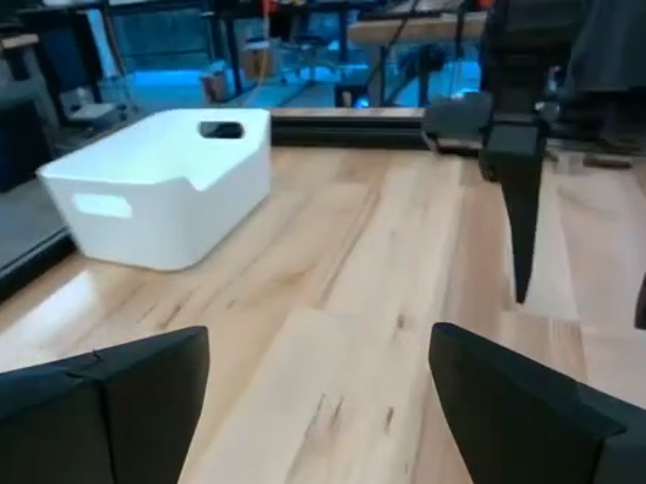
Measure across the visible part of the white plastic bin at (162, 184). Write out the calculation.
Real size ≈ 20.7 cm
Edge pixels: (72, 236), (271, 142)
Size in pixels = √((271 − 72)² + (236 − 142)²) = 220 px
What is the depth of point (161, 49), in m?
4.435
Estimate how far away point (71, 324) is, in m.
0.336
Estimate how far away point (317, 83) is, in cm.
386.1
